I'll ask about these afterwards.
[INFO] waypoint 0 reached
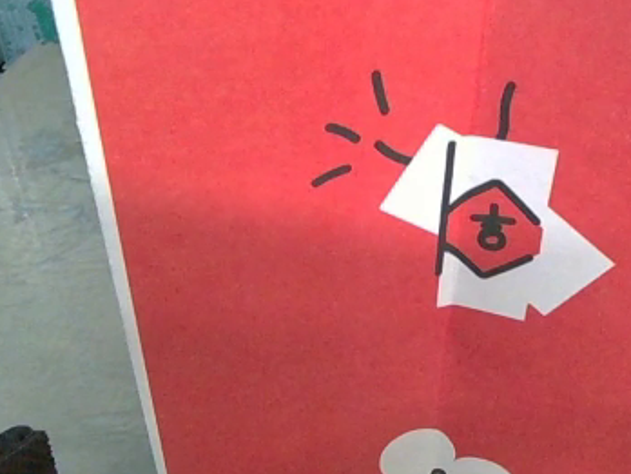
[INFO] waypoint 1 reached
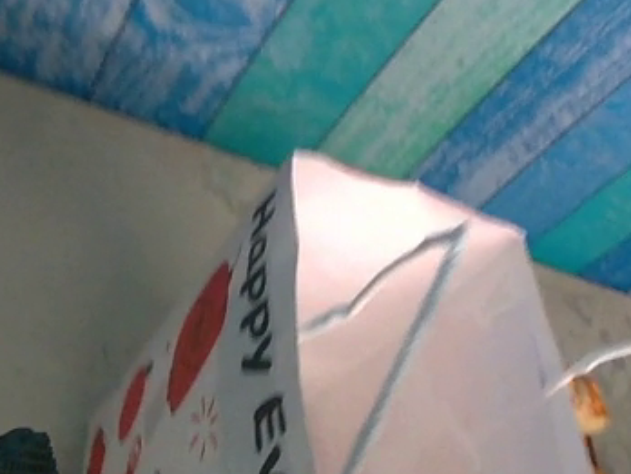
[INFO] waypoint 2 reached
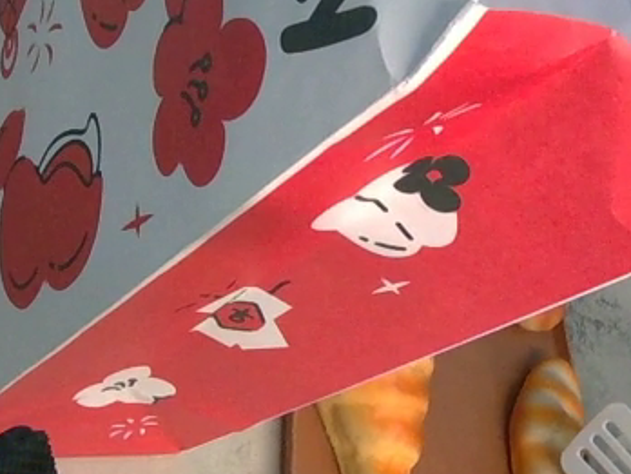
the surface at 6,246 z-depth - 0.206 m
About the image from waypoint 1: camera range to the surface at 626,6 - 0.523 m
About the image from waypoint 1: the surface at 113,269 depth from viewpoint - 0.492 m
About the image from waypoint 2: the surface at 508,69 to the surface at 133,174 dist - 0.081 m
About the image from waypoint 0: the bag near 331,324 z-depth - 0.121 m
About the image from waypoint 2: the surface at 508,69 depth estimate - 0.117 m
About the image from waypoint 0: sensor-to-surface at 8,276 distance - 0.300 m
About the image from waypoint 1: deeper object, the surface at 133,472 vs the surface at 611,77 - the surface at 611,77
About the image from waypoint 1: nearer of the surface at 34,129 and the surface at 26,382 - the surface at 26,382
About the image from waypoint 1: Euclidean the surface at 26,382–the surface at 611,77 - 0.498 m
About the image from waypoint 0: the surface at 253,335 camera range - 0.117 m
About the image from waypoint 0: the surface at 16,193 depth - 0.347 m
